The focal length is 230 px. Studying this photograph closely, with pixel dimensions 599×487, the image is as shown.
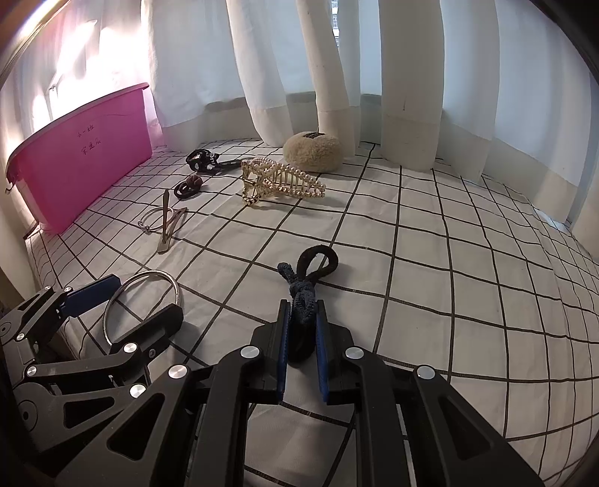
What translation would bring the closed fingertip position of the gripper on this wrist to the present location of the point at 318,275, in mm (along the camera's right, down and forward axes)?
(10, -25, 19)

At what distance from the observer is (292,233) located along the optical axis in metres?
0.187

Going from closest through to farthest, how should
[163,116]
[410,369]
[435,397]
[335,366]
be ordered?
[435,397] → [335,366] → [410,369] → [163,116]

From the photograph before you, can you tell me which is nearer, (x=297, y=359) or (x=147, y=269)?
(x=297, y=359)

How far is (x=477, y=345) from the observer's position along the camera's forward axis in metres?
0.104

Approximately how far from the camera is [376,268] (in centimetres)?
15.6

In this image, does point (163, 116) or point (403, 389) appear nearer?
point (403, 389)

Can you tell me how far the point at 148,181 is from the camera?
1.017 ft

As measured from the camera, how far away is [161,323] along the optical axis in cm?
11.1

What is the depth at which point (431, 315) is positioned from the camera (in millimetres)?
125

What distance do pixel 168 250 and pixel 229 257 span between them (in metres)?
0.064

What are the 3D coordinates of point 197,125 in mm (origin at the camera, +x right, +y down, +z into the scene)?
(-216, -275, 388)

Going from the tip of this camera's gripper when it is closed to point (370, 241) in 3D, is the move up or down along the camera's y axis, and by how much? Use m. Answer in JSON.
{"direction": "up", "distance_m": 0.049}

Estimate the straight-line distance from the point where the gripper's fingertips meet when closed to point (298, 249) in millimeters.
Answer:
61

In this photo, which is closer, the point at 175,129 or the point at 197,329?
the point at 197,329

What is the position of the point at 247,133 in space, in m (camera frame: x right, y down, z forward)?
(-0.108, -0.251, 0.409)

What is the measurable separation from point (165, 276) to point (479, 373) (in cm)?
22.7

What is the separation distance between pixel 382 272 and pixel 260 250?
91 millimetres

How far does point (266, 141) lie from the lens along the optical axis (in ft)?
1.149

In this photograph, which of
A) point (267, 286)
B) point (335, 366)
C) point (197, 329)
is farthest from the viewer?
point (267, 286)

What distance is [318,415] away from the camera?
0.092 metres

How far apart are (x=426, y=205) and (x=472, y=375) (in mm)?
174

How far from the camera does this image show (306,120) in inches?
14.28

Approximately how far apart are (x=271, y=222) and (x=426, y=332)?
0.488 ft

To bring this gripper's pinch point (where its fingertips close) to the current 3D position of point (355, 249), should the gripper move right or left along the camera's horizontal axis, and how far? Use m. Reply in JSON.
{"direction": "right", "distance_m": 0.040}

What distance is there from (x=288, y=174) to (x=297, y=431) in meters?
0.211

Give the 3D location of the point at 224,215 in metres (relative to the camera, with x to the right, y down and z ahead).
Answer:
(-0.073, -0.040, 0.210)
